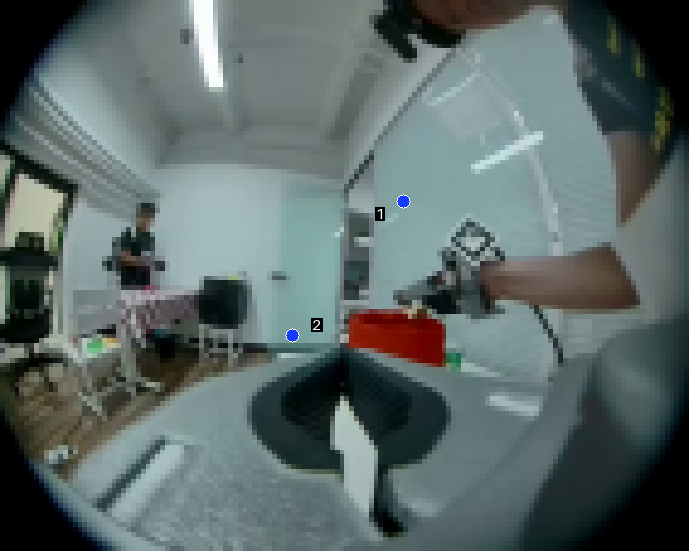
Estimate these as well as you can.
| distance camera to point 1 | 0.97 metres |
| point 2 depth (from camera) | 1.99 metres |
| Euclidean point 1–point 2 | 1.95 metres |
